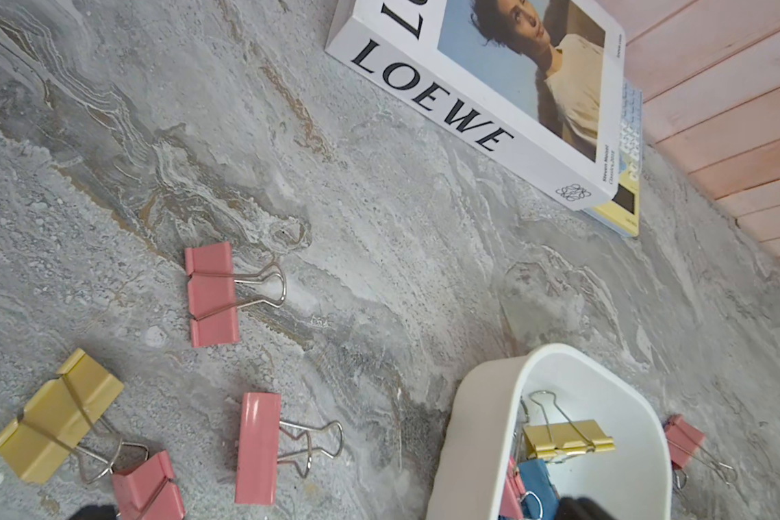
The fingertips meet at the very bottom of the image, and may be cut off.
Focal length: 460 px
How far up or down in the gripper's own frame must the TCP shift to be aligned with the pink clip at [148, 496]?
10.1 centimetres down
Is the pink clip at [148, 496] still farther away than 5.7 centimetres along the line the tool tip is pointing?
yep
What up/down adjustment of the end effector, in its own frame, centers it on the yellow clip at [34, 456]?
6.9 centimetres down
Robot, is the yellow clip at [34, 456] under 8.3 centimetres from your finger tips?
nope
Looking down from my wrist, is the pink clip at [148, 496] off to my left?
yep
